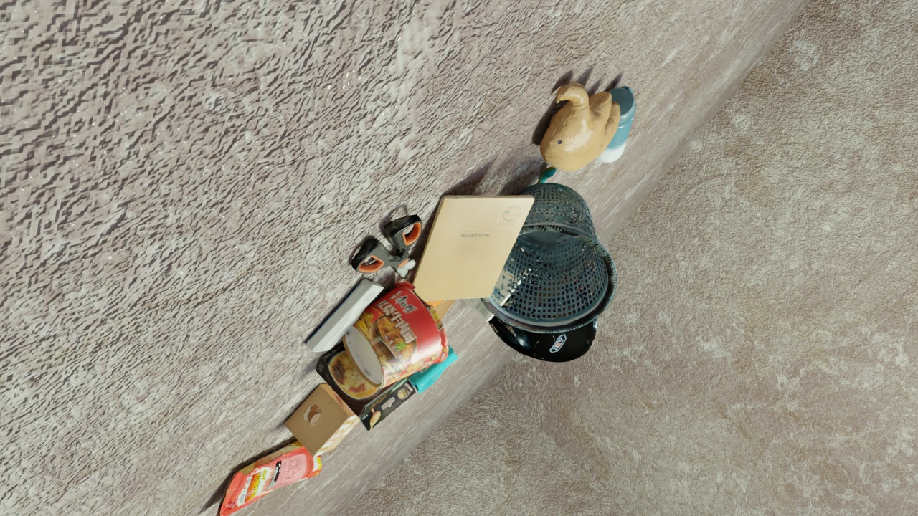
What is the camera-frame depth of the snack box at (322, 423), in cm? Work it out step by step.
Opposite edges: (300, 443), (343, 400)
Physical size across the view ≈ 10.3 cm
Size in pixels = √((343 - 300)² + (443 - 400)²) = 61 px
Focal length ≈ 660 px
Depth = focal length · physical size / size in pixels = 660 · 10.3 / 61 = 111.4 cm
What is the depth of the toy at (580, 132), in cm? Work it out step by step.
Opposite edges: (582, 85), (556, 169)
Physical size across the view ≈ 13.5 cm
Size in pixels = √((582 - 556)² + (169 - 85)²) = 88 px
Depth = focal length · physical size / size in pixels = 660 · 13.5 / 88 = 101.2 cm
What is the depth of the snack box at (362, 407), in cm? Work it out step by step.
Opposite edges: (336, 345), (394, 411)
Physical size across the view ≈ 13.6 cm
Size in pixels = √((394 - 336)² + (411 - 345)²) = 88 px
Depth = focal length · physical size / size in pixels = 660 · 13.6 / 88 = 102.0 cm
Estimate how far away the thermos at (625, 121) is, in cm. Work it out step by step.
Opposite edges: (624, 86), (611, 162)
Physical size across the view ≈ 14.4 cm
Size in pixels = √((624 - 611)² + (162 - 86)²) = 77 px
Depth = focal length · physical size / size in pixels = 660 · 14.4 / 77 = 123.4 cm
